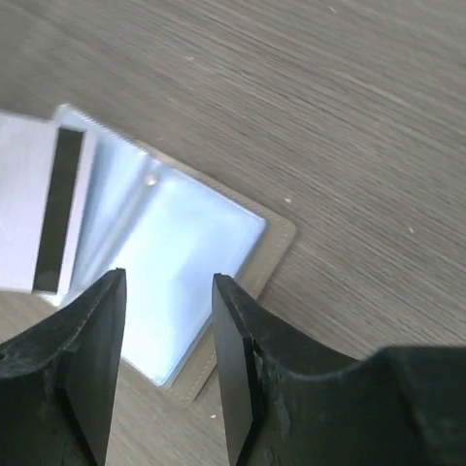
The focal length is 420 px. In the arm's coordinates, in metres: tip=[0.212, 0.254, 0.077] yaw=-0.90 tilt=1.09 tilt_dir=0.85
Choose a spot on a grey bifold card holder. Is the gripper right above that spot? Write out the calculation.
Grey bifold card holder: pixel (175, 228)
Spot straight below the gripper: (210, 291)
Gap right in the picture ≈ -0.016 m
Gap up in the picture ≈ 0.032 m
Picture right, in the arm's axes = (cos(yaw), sin(yaw)) = (cos(-0.90), sin(-0.90)) = (0.622, -0.783)
Picture up, in the arm's axes = (-sin(yaw), cos(yaw)) = (0.783, 0.622)
Move = gap right × picture right + gap up × picture up = -0.016 × (0.622, -0.783) + 0.032 × (0.783, 0.622) = (0.015, 0.032) m
New position = tip + move = (0.212, 0.254) + (0.015, 0.032) = (0.227, 0.286) m
Distance to move = √(0.015² + 0.032²) = 0.035 m
Lined up (within 0.02 m)? 0.035 ≥ 0.02, so no
